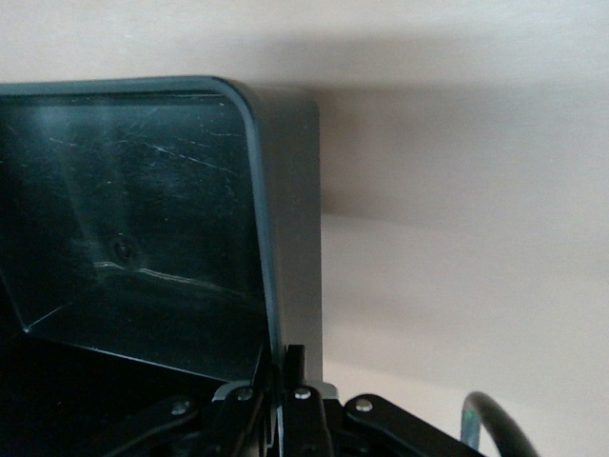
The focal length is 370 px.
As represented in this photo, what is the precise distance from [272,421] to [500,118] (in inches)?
8.67

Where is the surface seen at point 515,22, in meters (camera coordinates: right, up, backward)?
(0.120, 0.120, -0.210)

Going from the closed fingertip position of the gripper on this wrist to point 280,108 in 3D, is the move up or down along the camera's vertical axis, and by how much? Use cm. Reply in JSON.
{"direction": "up", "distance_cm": 10.1}

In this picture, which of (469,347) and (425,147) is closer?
(425,147)

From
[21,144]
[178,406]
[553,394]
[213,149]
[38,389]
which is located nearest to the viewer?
[178,406]

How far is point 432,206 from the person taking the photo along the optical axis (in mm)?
274

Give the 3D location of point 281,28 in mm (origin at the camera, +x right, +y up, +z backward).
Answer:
(-18, 141, -256)

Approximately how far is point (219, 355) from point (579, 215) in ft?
0.893

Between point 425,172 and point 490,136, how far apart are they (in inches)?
1.86

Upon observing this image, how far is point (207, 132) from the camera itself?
21.1 cm

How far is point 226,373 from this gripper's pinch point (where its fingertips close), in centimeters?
13.9

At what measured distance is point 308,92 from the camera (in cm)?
26.9

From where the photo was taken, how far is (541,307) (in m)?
0.279

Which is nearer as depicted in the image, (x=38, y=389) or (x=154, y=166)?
(x=154, y=166)

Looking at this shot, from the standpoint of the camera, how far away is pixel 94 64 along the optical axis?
321 mm

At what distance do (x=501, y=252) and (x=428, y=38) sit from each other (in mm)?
159

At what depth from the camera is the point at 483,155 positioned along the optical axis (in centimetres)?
24.7

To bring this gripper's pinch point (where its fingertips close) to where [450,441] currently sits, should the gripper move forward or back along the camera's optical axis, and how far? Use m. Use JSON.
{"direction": "back", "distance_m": 0.071}

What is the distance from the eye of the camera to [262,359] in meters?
0.145

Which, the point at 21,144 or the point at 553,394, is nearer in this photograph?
the point at 21,144

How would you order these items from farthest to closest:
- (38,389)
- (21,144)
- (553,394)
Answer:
(553,394)
(38,389)
(21,144)

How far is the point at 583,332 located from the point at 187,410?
298mm

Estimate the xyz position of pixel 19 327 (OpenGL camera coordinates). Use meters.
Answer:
(-0.246, -0.084, -0.312)

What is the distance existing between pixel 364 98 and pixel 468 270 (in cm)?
15.4

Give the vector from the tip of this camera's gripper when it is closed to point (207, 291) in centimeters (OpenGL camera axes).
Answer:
(-6.1, 1.5, -10.4)

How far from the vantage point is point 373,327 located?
1.120 feet

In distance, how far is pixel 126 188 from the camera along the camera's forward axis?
0.817 feet
